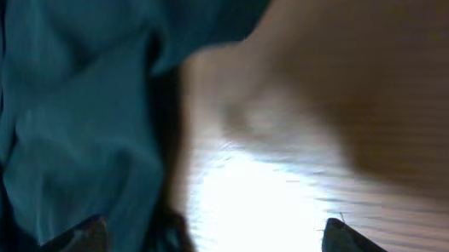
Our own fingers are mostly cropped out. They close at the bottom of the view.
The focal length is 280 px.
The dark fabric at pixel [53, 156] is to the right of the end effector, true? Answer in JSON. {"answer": false}
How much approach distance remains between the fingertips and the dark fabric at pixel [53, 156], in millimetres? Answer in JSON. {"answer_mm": 79}
